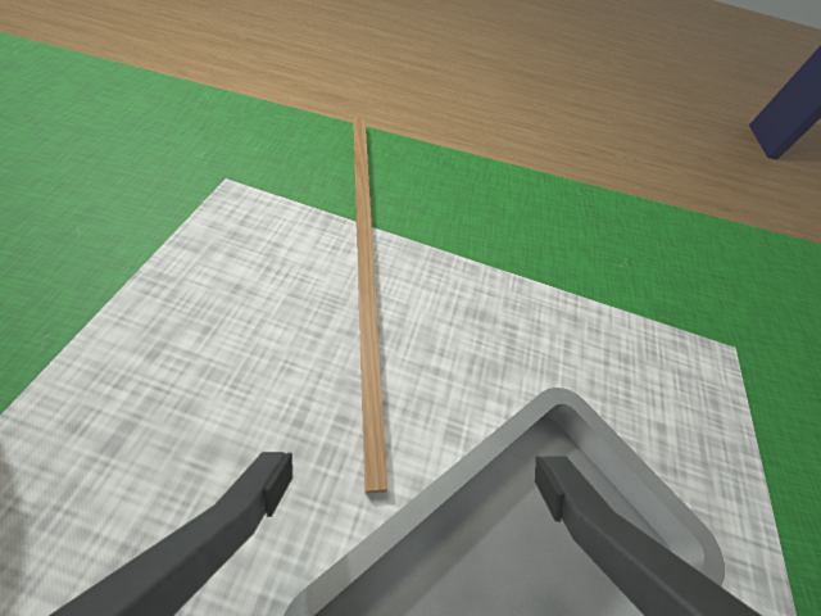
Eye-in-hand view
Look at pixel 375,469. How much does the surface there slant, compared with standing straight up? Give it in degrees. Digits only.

90

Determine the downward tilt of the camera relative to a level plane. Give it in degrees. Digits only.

54

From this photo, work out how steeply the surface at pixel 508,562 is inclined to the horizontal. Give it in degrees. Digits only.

0

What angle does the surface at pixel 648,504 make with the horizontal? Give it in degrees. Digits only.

90

